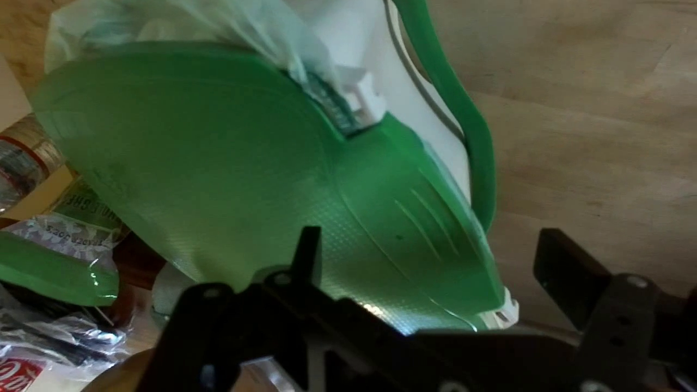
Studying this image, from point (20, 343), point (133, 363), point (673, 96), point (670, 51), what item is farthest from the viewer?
point (20, 343)

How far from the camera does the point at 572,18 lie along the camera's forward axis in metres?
0.309

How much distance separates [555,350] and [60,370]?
2.170 feet

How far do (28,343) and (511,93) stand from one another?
24.53 inches

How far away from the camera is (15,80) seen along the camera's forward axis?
0.524m

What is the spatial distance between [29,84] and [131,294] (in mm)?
298

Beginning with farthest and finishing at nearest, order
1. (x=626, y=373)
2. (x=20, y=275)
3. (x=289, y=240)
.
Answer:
(x=20, y=275), (x=289, y=240), (x=626, y=373)

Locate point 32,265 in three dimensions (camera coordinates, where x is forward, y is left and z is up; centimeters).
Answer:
(39.2, 31.3, -6.6)

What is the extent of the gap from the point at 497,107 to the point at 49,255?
1.524 feet

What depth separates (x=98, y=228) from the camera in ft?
1.381

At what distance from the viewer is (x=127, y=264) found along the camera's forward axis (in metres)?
0.467

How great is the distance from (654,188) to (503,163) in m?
0.145

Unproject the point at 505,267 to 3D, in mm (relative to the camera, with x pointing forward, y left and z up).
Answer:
(534, -206, -93)

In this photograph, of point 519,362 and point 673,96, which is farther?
point 673,96

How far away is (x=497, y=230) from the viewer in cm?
48.9

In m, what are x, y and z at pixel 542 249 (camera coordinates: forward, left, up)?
(0.156, -0.075, -0.020)

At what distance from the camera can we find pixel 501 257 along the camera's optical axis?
1.716 feet

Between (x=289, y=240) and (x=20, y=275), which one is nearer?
(x=289, y=240)

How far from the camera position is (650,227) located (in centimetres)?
43.0

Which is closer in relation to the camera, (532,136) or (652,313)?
(652,313)

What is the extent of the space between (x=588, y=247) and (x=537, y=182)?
4.77 inches

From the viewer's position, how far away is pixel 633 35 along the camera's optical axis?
30.8cm

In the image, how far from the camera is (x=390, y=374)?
0.073m
